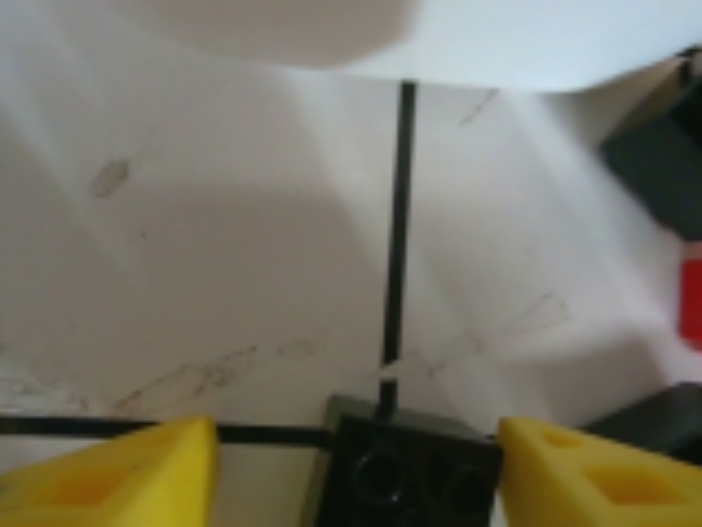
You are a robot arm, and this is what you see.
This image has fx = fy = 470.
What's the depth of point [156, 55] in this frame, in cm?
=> 10.1 cm
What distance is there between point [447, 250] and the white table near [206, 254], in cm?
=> 5.3 cm
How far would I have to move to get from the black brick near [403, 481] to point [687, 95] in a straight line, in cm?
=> 9.1 cm
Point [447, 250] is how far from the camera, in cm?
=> 10.7 cm
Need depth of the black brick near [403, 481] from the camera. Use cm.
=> 8.2 cm
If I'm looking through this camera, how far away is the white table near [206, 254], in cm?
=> 10.0 cm
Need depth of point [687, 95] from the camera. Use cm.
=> 9.2 cm
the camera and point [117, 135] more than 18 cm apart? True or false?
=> False
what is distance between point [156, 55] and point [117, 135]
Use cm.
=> 2.0 cm
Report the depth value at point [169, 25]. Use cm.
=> 10.2 cm
